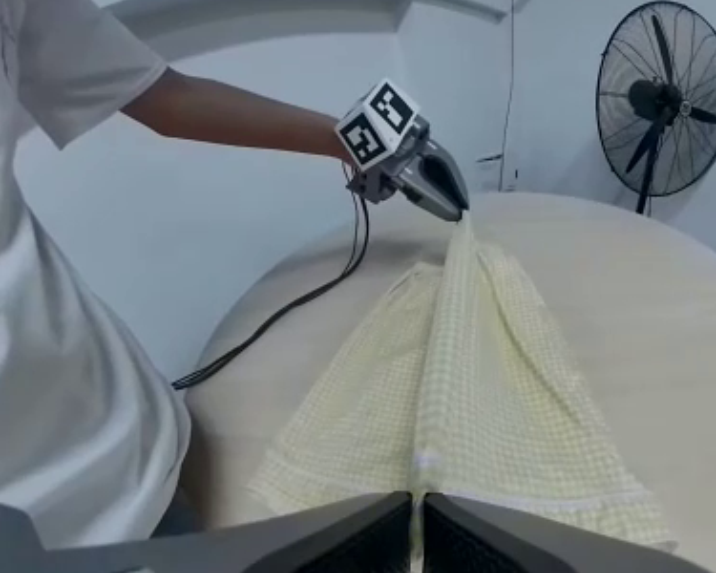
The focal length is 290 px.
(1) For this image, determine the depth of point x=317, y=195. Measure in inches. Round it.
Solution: 44
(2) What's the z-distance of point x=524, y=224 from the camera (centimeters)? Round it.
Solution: 54
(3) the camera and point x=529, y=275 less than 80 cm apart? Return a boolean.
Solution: true
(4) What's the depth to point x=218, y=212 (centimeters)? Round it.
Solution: 92
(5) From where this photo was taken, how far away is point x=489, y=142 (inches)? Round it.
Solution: 56
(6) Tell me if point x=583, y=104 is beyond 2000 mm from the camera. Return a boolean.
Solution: false
